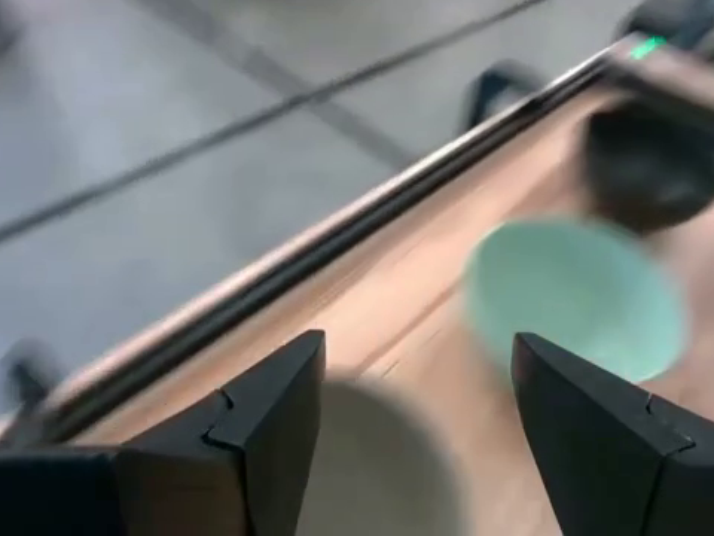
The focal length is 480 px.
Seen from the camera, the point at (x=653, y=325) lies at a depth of 13 inches.
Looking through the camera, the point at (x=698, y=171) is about 18 inches away.
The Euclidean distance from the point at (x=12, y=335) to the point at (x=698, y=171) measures 63 inches.
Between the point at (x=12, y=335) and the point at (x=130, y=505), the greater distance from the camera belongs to the point at (x=12, y=335).
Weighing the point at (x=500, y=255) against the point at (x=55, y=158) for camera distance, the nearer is the point at (x=500, y=255).
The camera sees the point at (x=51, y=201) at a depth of 68 inches.
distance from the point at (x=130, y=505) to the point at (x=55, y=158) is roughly 86 inches
